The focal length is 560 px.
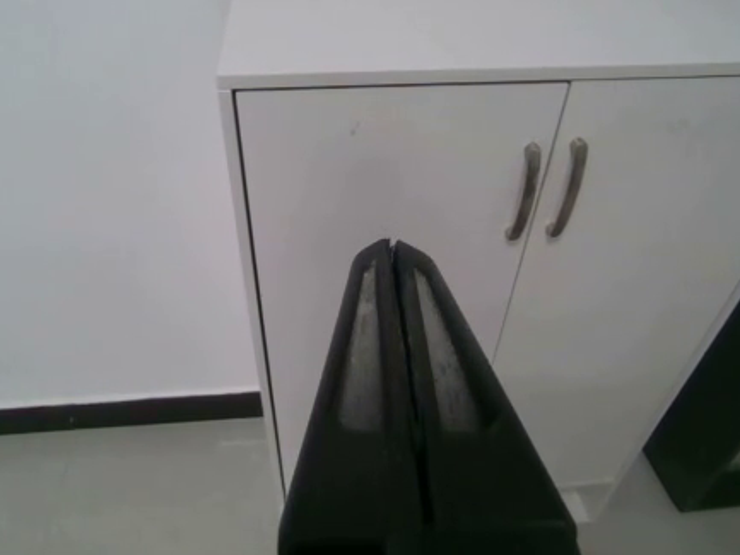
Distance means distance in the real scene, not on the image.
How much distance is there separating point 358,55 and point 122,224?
0.549 meters

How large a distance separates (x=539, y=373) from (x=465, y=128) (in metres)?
0.379

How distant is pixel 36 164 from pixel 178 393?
0.529 m

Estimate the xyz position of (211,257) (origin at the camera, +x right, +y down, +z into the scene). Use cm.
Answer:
(-26.3, -3.4, 91.0)

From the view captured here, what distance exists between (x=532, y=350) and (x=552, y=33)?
1.194 ft

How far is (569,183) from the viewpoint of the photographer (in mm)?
536

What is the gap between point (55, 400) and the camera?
1.076m

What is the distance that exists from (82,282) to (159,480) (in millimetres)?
424

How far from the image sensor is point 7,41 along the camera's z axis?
673mm

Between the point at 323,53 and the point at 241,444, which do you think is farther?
the point at 241,444

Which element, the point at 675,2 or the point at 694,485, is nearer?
the point at 675,2

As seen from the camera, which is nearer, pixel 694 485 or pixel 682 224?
pixel 682 224

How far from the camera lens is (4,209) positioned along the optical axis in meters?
0.808

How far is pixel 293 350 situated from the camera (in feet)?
2.062

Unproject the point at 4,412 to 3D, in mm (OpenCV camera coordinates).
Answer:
(-722, 266, 1063)

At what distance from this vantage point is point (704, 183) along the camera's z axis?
570 mm

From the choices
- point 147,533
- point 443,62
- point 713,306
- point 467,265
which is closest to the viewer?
point 443,62

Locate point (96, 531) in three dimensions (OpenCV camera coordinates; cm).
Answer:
(-50.3, 46.8, 99.6)

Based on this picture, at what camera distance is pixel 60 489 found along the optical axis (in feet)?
3.422

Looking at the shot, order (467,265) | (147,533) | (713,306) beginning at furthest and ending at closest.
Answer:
(147,533), (713,306), (467,265)

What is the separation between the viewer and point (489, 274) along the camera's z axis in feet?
1.978

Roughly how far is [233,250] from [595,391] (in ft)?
1.918

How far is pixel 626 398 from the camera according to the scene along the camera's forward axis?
2.635ft
